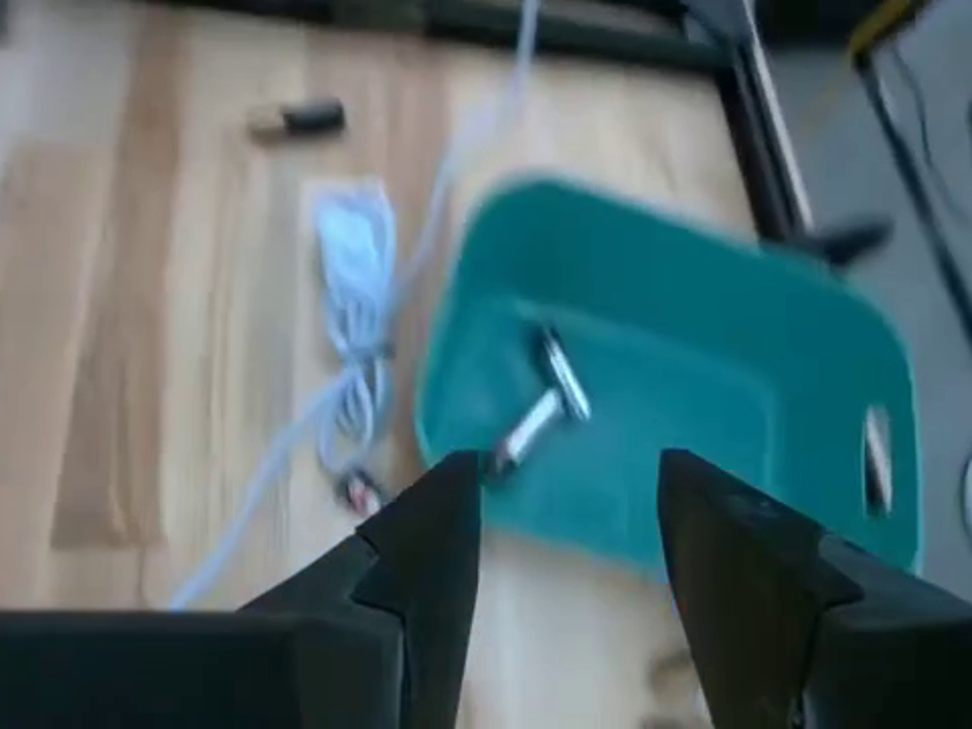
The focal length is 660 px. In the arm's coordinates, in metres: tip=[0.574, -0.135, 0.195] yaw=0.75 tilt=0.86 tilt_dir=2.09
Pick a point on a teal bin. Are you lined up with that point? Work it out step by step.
Teal bin: at (798, 385)
Spot straight below the gripper: (413, 610)
Offset right in the picture: about 0.187 m
Offset up in the picture: about 0.110 m
Picture right, in the arm's axes = (cos(yaw), sin(yaw)) = (cos(0.75), sin(0.75)) = (0.732, 0.682)
Picture up, in the arm's axes = (-sin(yaw), cos(yaw)) = (-0.682, 0.732)
Move = offset right * picture right + offset up * picture up = 0.187 * (0.732, 0.682) + 0.110 * (-0.682, 0.732) = (0.062, 0.208) m
New position = tip + move = (0.574, -0.135) + (0.062, 0.208) = (0.636, 0.073) m
Distance to move = sqrt(0.062^2 + 0.208^2) = 0.217 m
Lined up (within 0.02 m)? 0.217 >= 0.02, so no
